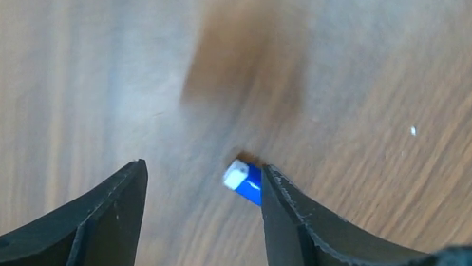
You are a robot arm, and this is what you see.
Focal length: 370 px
how much distance between gripper fingers and the blue cap at (245, 182)
The fingertips are 44 millimetres from the blue cap at (245, 182).
